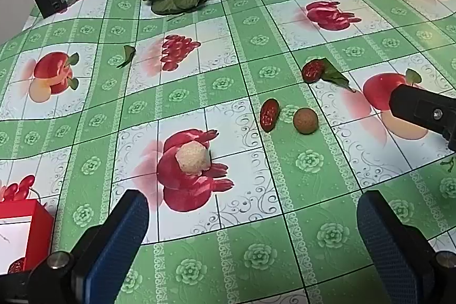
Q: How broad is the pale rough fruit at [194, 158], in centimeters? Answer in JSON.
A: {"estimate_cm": 2.6}
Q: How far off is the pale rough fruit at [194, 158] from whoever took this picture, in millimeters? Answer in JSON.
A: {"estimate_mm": 253}
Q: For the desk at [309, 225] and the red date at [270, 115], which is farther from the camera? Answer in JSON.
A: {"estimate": "red date"}
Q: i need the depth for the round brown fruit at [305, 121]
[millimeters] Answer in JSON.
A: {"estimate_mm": 265}
